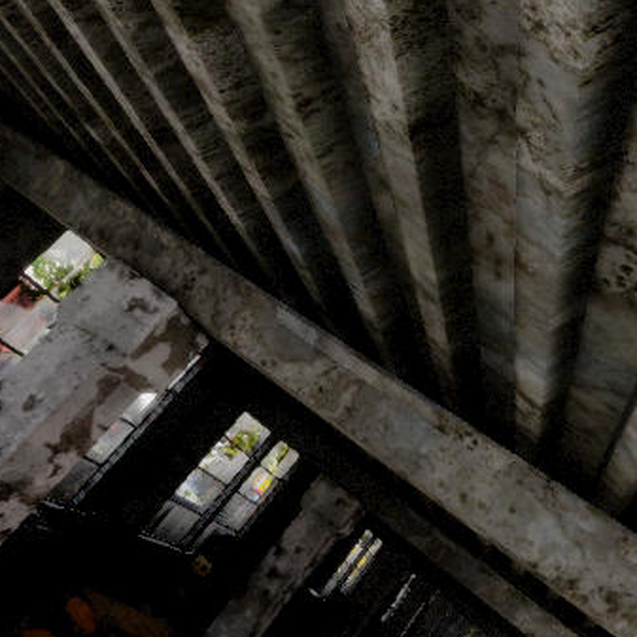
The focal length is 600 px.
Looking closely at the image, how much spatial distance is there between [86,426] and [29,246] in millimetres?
3516

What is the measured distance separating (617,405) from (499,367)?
709 mm

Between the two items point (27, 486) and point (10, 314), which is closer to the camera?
point (27, 486)

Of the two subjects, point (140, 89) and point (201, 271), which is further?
point (201, 271)

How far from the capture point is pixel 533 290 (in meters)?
2.03

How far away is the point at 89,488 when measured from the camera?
32.3ft

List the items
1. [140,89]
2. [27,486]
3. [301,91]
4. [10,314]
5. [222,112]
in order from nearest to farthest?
1. [301,91]
2. [222,112]
3. [140,89]
4. [27,486]
5. [10,314]

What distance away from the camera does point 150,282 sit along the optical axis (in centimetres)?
447

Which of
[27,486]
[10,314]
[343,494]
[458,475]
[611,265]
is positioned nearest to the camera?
[611,265]

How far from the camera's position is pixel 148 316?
4.31 meters

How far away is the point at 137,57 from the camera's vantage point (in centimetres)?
287

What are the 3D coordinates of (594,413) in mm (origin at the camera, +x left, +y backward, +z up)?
(-1356, -2852, -464)

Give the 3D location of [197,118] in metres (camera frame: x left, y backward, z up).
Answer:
(0.61, -3.17, 1.02)

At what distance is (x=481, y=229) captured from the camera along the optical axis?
7.51ft

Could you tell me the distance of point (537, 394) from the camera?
2709mm

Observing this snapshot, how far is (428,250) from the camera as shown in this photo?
2.35 meters

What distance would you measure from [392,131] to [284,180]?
1254mm

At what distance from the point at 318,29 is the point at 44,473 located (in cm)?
362

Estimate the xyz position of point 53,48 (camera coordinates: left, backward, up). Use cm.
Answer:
(150, -364, 155)

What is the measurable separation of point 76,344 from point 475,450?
2824 millimetres

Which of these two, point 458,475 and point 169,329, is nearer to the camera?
point 458,475

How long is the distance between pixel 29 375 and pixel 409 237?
3138mm

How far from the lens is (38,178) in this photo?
5.52m
